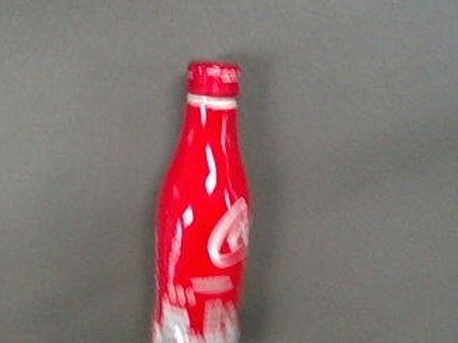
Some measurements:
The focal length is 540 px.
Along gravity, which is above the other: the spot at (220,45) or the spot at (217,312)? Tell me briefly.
The one that's higher is the spot at (217,312).
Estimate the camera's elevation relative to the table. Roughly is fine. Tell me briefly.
The lens's height over the table is 31 centimeters.
